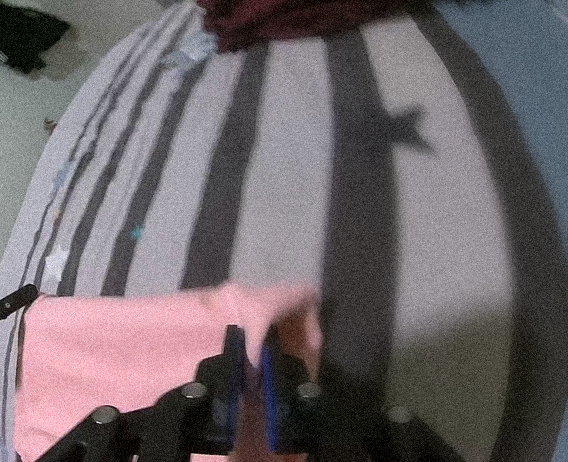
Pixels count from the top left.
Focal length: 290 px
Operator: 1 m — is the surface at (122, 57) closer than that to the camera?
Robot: Yes
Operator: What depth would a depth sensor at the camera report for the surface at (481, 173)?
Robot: The surface at (481, 173) sits about 0.151 m away.
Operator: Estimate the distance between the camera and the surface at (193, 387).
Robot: Somewhere near 0.073 m.
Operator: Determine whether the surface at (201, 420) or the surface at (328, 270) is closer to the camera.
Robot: The surface at (201, 420) is in front.
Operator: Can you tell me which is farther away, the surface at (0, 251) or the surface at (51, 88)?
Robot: The surface at (51, 88) sits farther back.
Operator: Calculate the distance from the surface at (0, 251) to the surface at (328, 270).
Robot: 2.063 m
